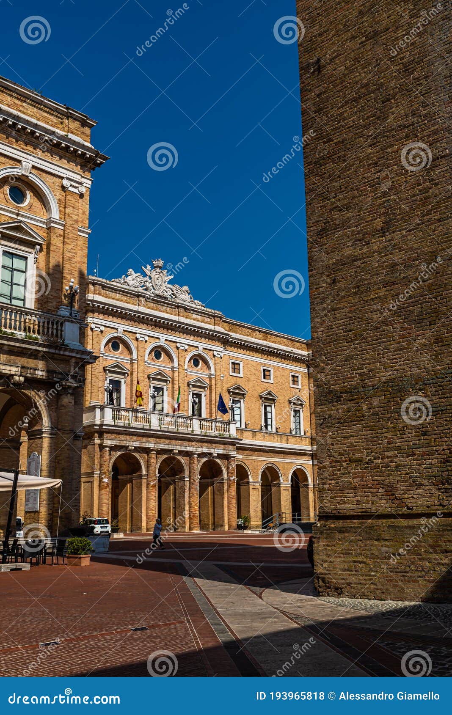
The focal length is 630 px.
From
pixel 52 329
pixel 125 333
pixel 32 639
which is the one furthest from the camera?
pixel 125 333

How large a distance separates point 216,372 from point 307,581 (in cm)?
3274

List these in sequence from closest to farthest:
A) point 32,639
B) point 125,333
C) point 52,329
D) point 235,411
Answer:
point 32,639, point 52,329, point 125,333, point 235,411

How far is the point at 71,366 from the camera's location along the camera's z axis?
885 inches

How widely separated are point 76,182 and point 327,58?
582 inches

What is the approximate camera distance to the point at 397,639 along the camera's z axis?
7.18 metres

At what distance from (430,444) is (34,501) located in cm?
1520

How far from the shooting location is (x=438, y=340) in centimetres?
1012

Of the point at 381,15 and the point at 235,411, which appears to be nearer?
the point at 381,15

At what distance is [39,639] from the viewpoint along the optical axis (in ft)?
24.5

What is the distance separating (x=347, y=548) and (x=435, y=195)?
612cm

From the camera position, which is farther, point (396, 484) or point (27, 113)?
point (27, 113)

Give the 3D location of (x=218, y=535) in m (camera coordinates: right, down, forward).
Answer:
(-0.46, 10.36, 36.47)

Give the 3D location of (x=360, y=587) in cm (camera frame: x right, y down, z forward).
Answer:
(220, 376, 1023)

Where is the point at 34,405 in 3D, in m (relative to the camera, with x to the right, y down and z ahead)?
(-6.60, 1.67, 21.66)

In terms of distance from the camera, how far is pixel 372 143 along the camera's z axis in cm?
1148

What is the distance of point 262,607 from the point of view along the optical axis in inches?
384

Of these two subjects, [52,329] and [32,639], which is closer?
[32,639]

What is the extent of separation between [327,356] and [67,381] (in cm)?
1290

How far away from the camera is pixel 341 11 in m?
12.3

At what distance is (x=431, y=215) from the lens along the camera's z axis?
10.5 m

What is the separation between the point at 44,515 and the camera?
68.9ft

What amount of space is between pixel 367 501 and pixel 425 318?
3.19 metres
